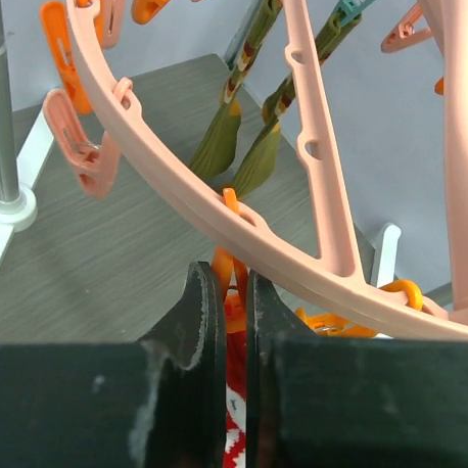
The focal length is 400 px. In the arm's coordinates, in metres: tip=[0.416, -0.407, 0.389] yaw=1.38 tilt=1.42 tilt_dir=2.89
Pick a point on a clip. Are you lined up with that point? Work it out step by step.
Clip: at (228, 255)
Spot straight below the gripper: (115, 396)
Gap right in the image ≈ -0.011 m (measured in the arm's xy plane; from this camera angle, the point appears right of the landing spot)
Gap up in the image ≈ -0.005 m (measured in the arm's xy plane; from this camera angle, the point appears above the landing spot)
Image right, in the arm's axes = (cos(yaw), sin(yaw)) = (cos(1.38), sin(1.38)) = (0.190, 0.982)
Image up, in the arm's axes = (-sin(yaw), cos(yaw)) = (-0.982, 0.190)
Move = gap right × image right + gap up × image up = -0.011 × (0.190, 0.982) + (-0.005) × (-0.982, 0.190) = (0.003, -0.012) m
New position = tip + move = (0.416, -0.407) + (0.003, -0.012) = (0.419, -0.419) m
Length of the move = √(0.003² + (-0.012)²) = 0.012 m
Lined up (within 0.02 m)? 0.012 < 0.02, so yes
